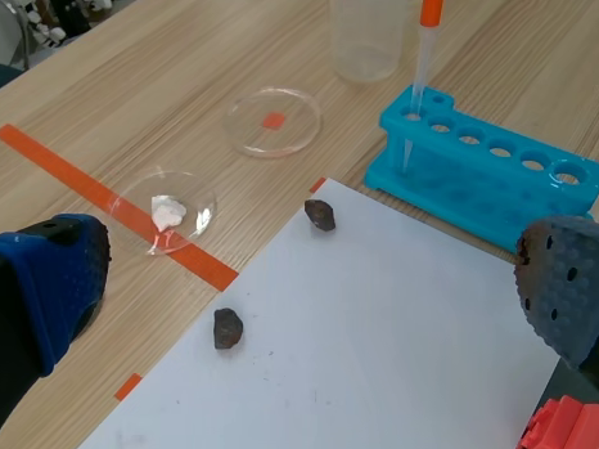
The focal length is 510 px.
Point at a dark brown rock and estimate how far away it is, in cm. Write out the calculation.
Position in the image: (228, 322)
Endpoints: (228, 309), (228, 348)
Span in pixels = 348 - 309 = 39 px
Physical span ≈ 2.6 cm
Depth = focal length × physical span / span in pixels = 510 × 2.6 / 39 = 34.0 cm
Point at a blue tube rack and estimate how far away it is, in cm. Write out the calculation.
Position in the image: (471, 191)
Endpoints: (459, 225), (502, 128)
Span in pixels = √((502 - 459)² + (225 - 128)²) = 106 px
Physical span ≈ 7.5 cm
Depth = focal length × physical span / span in pixels = 510 × 7.5 / 106 = 36.1 cm
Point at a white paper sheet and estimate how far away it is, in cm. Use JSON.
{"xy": [368, 408], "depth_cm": 31.1}
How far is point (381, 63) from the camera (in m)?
0.490
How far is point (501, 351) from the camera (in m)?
0.323
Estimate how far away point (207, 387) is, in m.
0.329
